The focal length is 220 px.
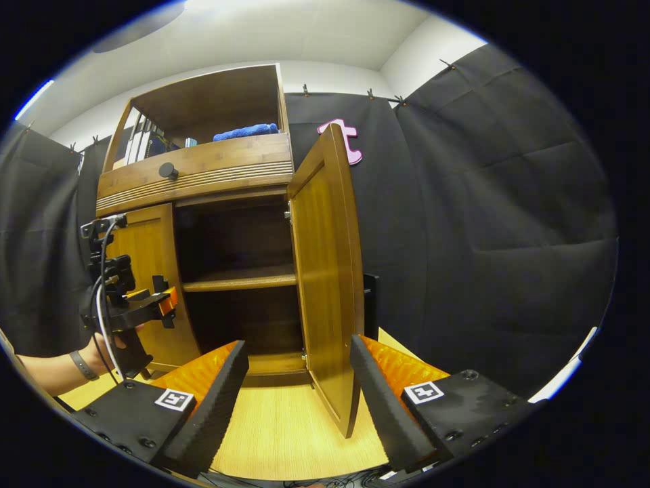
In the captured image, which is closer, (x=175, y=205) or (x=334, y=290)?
(x=334, y=290)

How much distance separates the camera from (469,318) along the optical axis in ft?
2.400

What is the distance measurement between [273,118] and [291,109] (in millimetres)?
143

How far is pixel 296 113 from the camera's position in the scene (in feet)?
2.971

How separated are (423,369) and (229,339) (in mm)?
785

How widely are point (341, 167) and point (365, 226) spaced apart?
0.789 metres

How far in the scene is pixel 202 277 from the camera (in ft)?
1.667

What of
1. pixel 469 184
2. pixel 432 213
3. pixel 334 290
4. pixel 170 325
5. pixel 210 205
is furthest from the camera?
pixel 432 213

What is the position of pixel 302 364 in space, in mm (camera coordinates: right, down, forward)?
(-51, 383, 521)

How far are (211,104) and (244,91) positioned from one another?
165mm

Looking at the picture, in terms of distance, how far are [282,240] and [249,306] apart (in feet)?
1.060

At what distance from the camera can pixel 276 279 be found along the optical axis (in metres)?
0.475

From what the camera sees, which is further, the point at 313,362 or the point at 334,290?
the point at 313,362

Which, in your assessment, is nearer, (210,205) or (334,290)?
(334,290)

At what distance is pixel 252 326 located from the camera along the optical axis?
0.777m

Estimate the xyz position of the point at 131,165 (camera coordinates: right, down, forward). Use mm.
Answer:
(-522, -259, 383)

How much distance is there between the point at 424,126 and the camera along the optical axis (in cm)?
89.7

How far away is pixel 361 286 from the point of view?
0.593 feet

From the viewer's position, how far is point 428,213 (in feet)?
3.103

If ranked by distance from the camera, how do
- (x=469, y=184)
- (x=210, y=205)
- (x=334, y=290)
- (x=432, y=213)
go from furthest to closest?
1. (x=432, y=213)
2. (x=469, y=184)
3. (x=210, y=205)
4. (x=334, y=290)

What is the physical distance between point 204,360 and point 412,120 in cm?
132.7

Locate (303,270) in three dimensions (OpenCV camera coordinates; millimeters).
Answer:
(-39, 56, 398)

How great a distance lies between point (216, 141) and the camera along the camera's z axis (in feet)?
1.423
